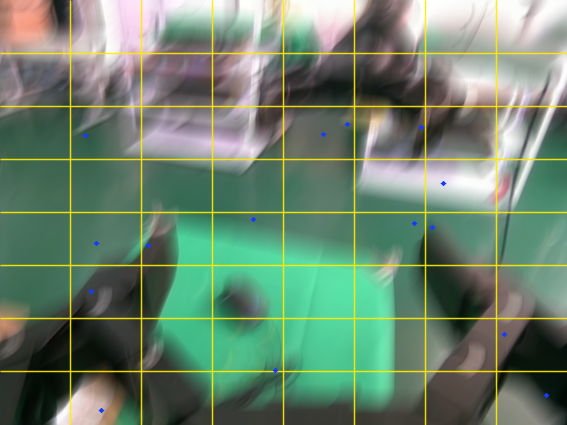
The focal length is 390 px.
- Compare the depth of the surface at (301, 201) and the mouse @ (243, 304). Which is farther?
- the surface at (301, 201)
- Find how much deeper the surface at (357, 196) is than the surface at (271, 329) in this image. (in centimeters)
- 161 centimetres
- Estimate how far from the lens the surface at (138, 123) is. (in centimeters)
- 307 centimetres
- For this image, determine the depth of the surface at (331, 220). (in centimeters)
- 208 centimetres
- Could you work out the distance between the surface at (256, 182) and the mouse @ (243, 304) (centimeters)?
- 171 centimetres
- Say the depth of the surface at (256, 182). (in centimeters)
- 239 centimetres
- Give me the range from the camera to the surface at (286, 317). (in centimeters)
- 74 centimetres
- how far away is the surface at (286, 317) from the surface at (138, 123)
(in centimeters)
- 276 centimetres
